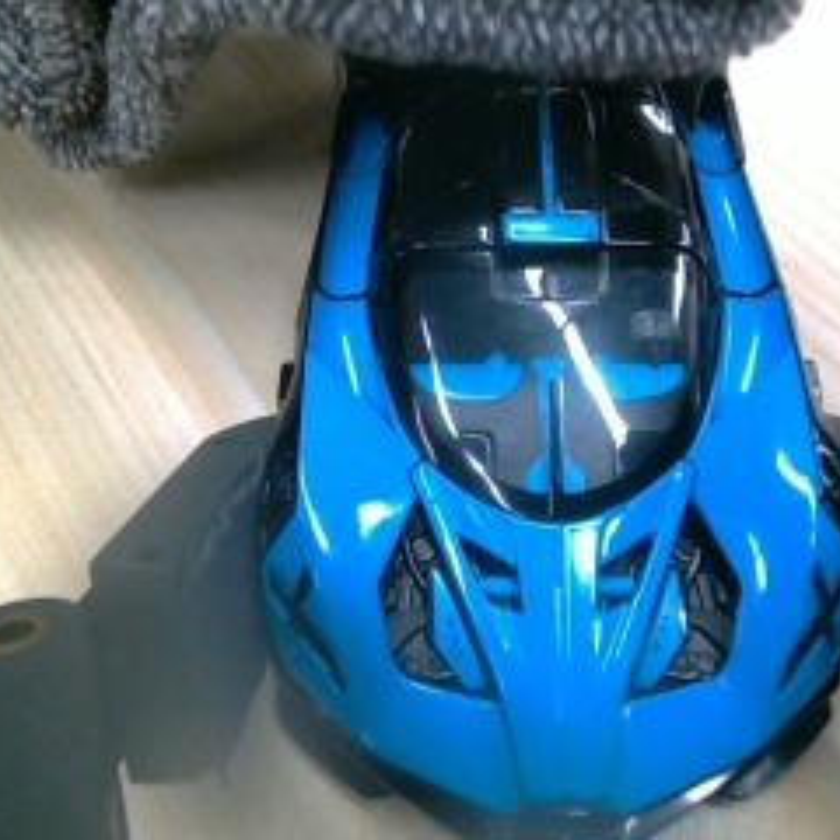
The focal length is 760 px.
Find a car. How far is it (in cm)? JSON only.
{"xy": [561, 568], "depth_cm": 8.1}
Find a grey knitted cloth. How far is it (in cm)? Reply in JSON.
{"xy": [71, 71], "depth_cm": 11.2}
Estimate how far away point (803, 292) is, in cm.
13.0
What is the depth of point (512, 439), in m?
0.076
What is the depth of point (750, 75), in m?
0.159
